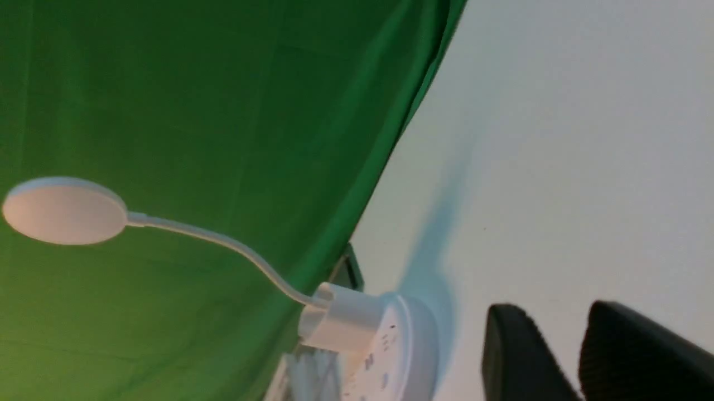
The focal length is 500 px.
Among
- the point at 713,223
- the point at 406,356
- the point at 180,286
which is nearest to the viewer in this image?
the point at 713,223

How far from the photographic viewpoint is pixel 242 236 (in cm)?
67.5

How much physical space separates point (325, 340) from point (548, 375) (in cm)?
40.4

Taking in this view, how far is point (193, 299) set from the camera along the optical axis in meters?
0.71

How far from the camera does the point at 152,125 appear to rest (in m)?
0.60

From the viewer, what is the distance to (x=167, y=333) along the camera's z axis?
724 millimetres

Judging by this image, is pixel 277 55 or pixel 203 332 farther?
pixel 203 332

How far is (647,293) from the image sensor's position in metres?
0.27

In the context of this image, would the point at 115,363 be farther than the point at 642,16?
Yes

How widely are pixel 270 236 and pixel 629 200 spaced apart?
47.2cm

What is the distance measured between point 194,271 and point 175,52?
0.29 metres

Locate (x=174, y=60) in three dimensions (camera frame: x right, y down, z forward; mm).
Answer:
(-206, -164, 574)

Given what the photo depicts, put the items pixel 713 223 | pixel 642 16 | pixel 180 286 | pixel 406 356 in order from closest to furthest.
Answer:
pixel 713 223, pixel 642 16, pixel 406 356, pixel 180 286

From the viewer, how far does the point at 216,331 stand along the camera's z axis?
73.5cm

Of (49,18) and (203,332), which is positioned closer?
(49,18)

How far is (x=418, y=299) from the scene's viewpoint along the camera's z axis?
1.576 feet

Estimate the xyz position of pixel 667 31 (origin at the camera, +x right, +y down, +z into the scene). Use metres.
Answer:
(0.192, -0.108, 0.313)

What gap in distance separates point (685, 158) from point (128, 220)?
39.1 centimetres

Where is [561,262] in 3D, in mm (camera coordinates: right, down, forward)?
(136, 38, 337)

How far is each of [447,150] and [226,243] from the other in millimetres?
247

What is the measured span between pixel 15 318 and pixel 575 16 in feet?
2.46

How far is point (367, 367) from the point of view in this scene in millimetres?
469

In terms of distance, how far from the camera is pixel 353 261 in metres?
0.67
